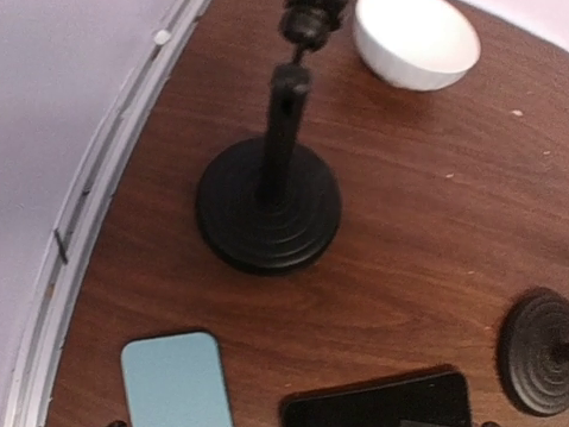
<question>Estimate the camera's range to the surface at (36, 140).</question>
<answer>272 mm</answer>
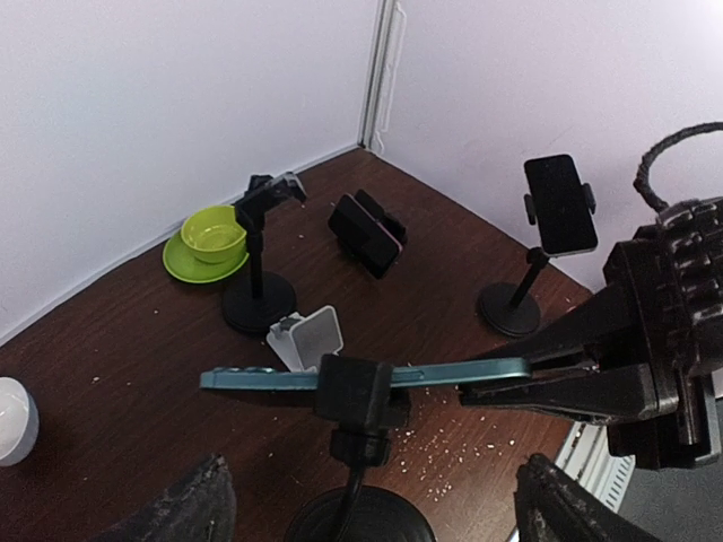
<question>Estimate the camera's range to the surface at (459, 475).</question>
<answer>422 mm</answer>
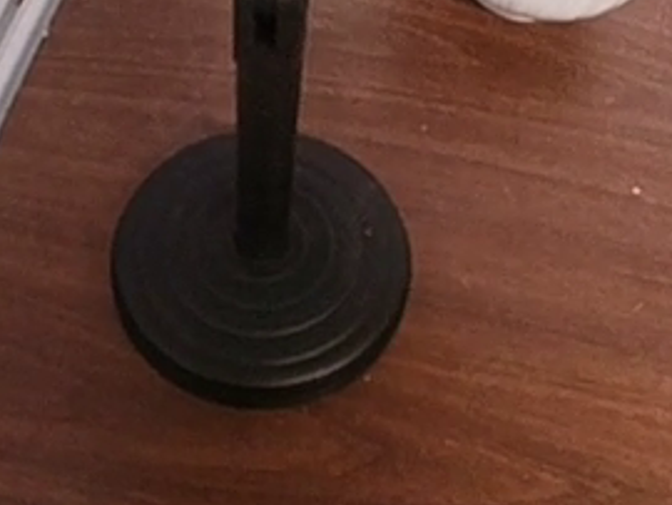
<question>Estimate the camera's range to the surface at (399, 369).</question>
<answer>307 mm</answer>
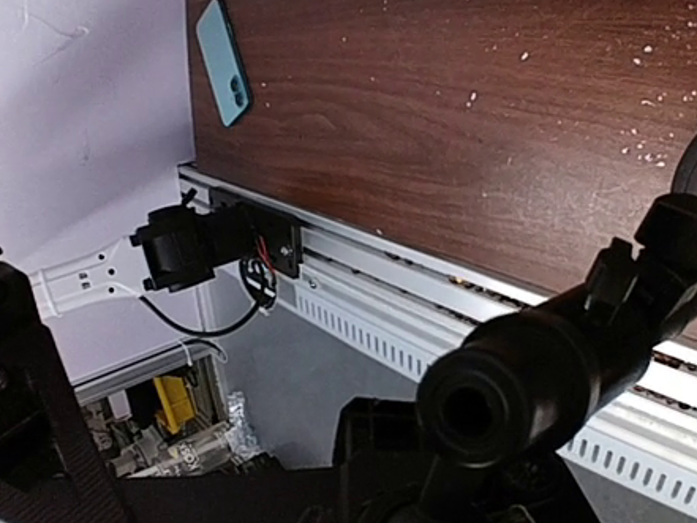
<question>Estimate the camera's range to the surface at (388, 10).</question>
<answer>382 mm</answer>
